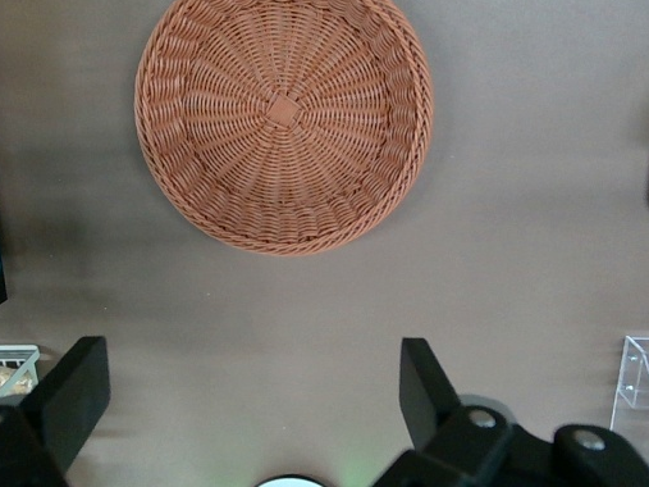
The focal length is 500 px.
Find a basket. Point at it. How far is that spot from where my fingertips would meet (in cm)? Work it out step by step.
Where the fingertips would meet: pixel (258, 345), depth ≈ 16.3 cm
Basket: pixel (284, 108), depth ≈ 52.5 cm
Forward = object depth - fingertip depth = 52.5 - 16.3 = 36.2 cm
Right of the fingertips ≈ 0.1 cm
Down from the fingertips ≈ -13.5 cm
Straight-line distance = sqrt(forward^2 + right^2 + down^2) = sqrt(36.2^2 + 0.1^2 + (-13.5)^2) = 38.6 cm
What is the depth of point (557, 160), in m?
0.531
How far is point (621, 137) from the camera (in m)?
0.519
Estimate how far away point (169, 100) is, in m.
0.522
